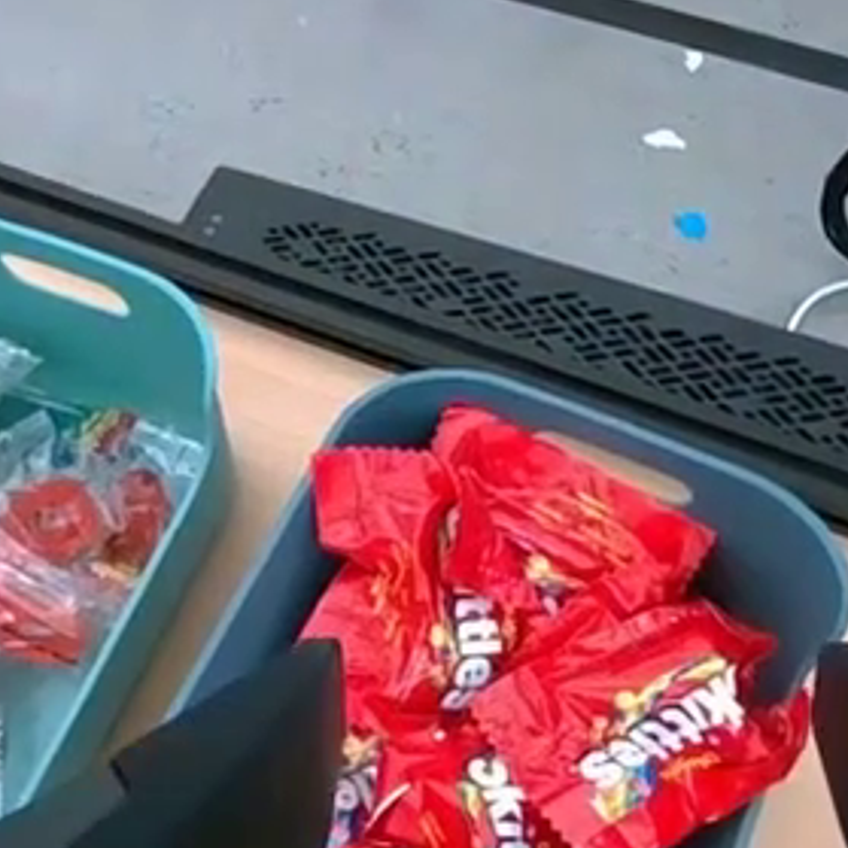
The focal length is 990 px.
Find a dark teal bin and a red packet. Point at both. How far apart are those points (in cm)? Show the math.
Dark teal bin: pixel (773, 579), depth ~ 26.1 cm
Red packet: pixel (630, 734), depth ~ 24.5 cm
Gap in the image plane ~ 5.5 cm
Depth gap = 26.1 - 24.5 = 1.6 cm
Total distance = sqrt(gap in the image plane**2 + depth gap**2) = sqrt(5.5**2 + 1.6**2) = 5.7 cm
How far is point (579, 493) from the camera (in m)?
0.273
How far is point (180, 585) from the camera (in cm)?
31.3
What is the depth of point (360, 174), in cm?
147.9
